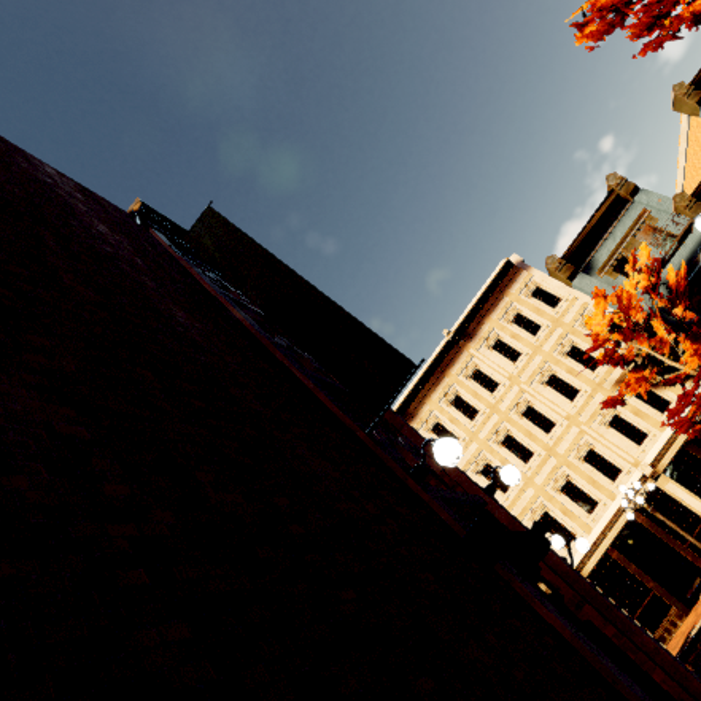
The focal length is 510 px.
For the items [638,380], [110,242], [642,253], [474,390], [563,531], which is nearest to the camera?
[110,242]

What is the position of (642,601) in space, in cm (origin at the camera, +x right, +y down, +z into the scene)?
(1073, 900, 1971)

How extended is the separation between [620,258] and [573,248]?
209 cm

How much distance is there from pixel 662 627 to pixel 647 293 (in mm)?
12158

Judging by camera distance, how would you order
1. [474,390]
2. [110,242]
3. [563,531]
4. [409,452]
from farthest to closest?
[474,390]
[563,531]
[409,452]
[110,242]

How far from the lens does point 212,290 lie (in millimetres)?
7916

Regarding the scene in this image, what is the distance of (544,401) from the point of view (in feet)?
75.4

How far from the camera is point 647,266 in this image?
20.1 metres

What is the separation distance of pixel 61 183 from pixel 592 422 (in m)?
21.2

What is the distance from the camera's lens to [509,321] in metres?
24.8

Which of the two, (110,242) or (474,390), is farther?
(474,390)

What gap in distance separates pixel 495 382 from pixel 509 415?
1.69 meters

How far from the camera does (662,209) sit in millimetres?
22119

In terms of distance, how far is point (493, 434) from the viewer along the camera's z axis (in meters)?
23.8

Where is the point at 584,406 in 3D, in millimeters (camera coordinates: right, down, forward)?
(10078, 2244, 22158)

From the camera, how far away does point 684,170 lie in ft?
89.5

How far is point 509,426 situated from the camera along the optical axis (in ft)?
77.5

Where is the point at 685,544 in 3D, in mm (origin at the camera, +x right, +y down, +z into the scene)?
(12322, 6941, 19466)

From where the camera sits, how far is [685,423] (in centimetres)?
1829

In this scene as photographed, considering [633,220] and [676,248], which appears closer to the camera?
[676,248]

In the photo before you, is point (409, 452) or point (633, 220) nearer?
point (409, 452)

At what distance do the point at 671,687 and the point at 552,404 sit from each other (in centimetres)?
1738

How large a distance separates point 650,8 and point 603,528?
17.9 m
